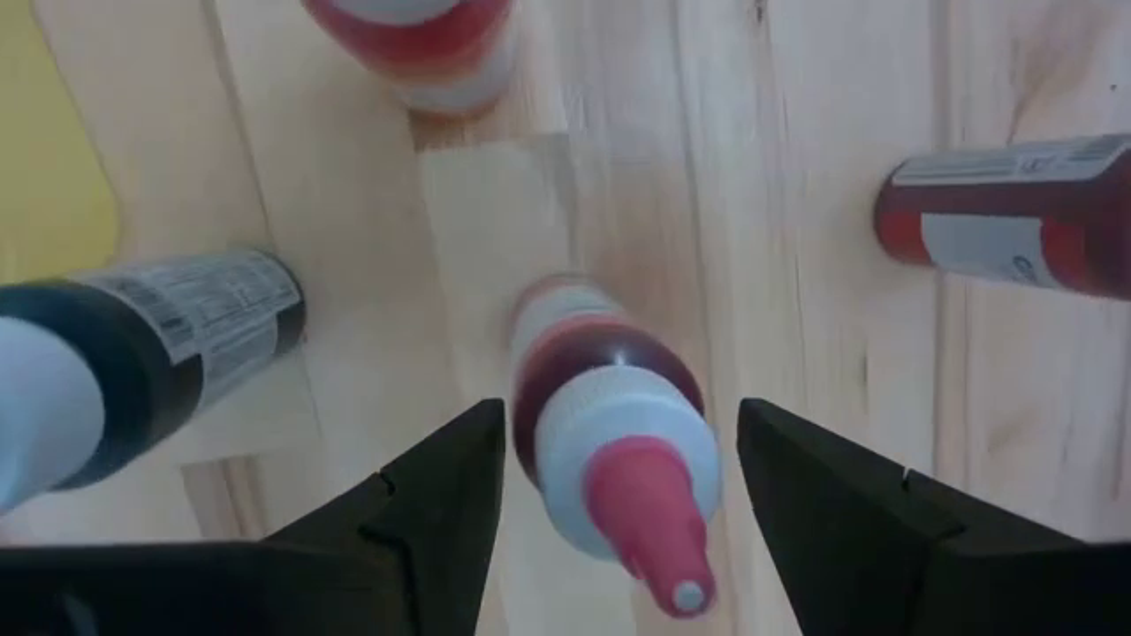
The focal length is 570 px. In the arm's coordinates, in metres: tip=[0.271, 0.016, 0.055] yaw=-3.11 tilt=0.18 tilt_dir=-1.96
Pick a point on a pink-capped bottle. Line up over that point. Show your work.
Pink-capped bottle: at (610, 433)
Spot straight below the gripper: (622, 417)
Offset right in the picture ≈ -0.006 m
Offset up in the picture ≈ 0.007 m, ignoring height (the point only appears below the landing spot because of the viewpoint)
Picture right, in the arm's axes = (cos(yaw), sin(yaw)) = (cos(-3.11), sin(-3.11)) = (-1.000, -0.032)
Picture up, in the arm's axes = (-sin(yaw), cos(yaw)) = (0.032, -1.000)
Move = offset right × picture right + offset up × picture up = -0.006 × (-1.000, -0.032) + 0.007 × (0.032, -1.000) = (0.006, -0.007) m
New position = tip + move = (0.271, 0.016) + (0.006, -0.007) = (0.277, 0.009) m
Length of the move = √(0.006² + (-0.007)²) = 0.009 m
Lined up already (within 0.02 m)? 0.009 < 0.02, so yes
